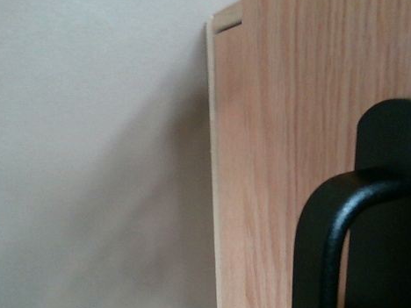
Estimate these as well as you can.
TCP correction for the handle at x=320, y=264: 1.6 in right, 1.6 in up
